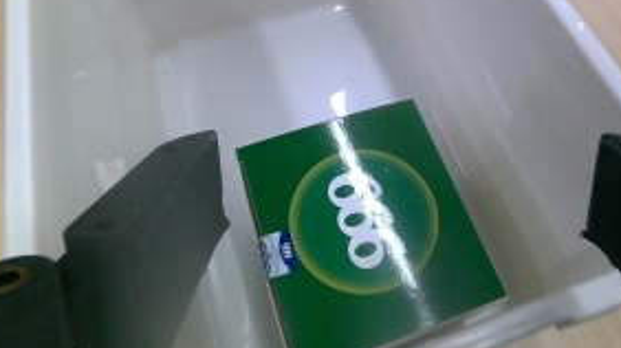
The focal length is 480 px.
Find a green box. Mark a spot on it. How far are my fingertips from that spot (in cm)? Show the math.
Where the fingertips would meet: at (400, 155), depth ≈ 11.2 cm
Green box: at (377, 263), depth ≈ 16.6 cm
Forward = object depth - fingertip depth = 16.6 - 11.2 = 5.4 cm
Right of the fingertips ≈ -0.4 cm
Down from the fingertips ≈ 4.0 cm
Straight-line distance = sqrt(forward^2 + right^2 + down^2) = sqrt(5.4^2 + (-0.4)^2 + 4.0^2) = 6.7 cm
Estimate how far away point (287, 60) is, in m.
0.300
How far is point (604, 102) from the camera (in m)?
0.154
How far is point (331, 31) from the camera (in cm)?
30.9
